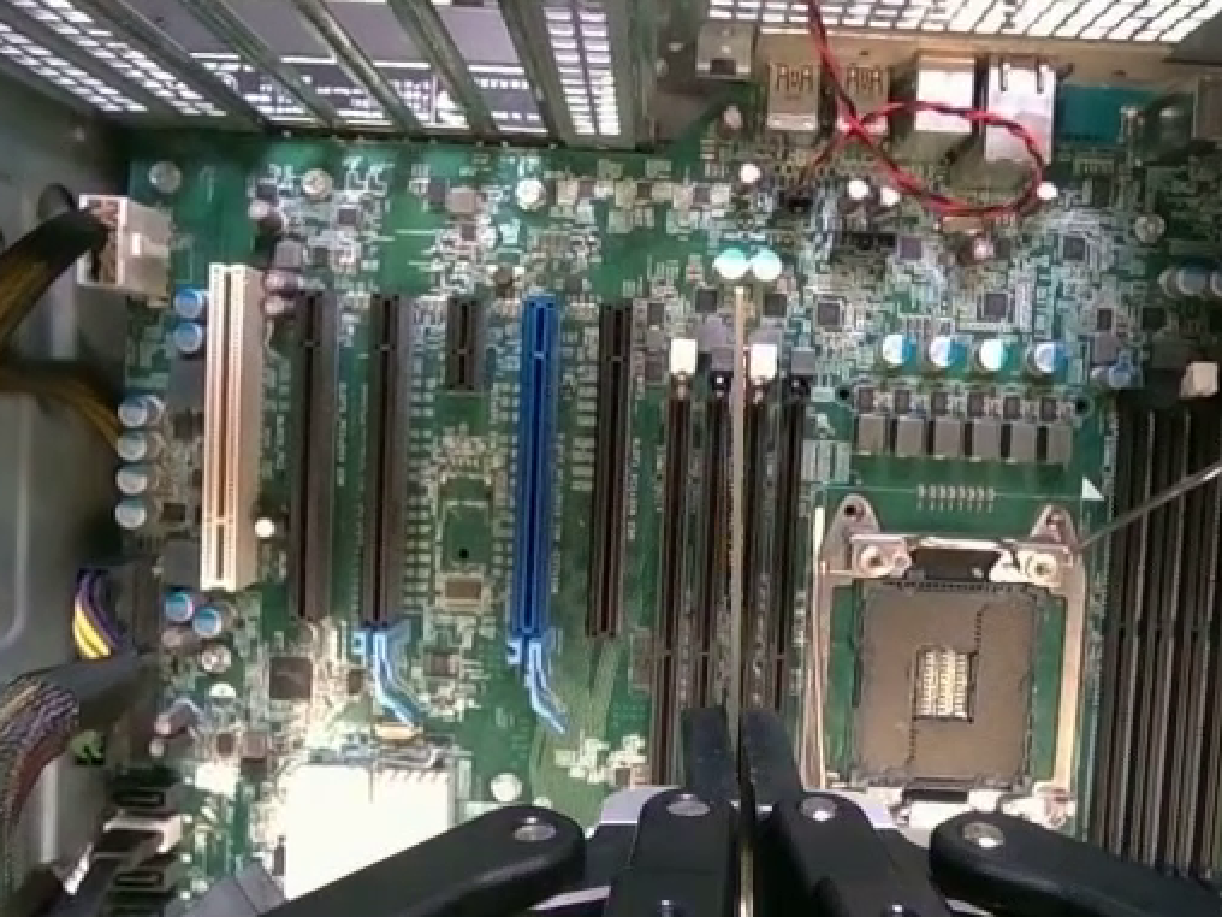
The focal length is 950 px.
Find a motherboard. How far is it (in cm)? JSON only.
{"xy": [453, 482], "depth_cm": 25.8}
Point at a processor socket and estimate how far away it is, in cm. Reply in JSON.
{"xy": [946, 687], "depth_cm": 26.1}
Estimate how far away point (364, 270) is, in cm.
25.5
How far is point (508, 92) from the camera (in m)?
0.217
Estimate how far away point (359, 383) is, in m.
0.256
